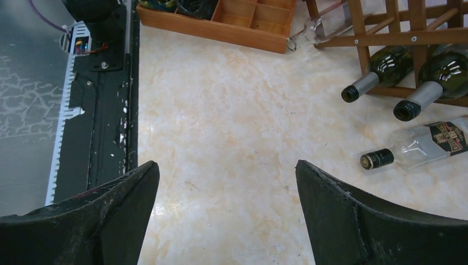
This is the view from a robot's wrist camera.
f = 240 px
### If you kept only the pixel columns with index below width / 2, would the black cap at column 379, row 158 still be visible?
no

### Were the photo reflected across its horizontal midline, where would the black cap at column 379, row 158 end up, left or right?
right

### If we cropped this photo down to only its right half, would the green wine bottle at column 391, row 63 still be in it?
yes

### Which direction in the picture, left or right, would the green wine bottle at column 391, row 63 travel if it were pushed directly away from the gripper?
right

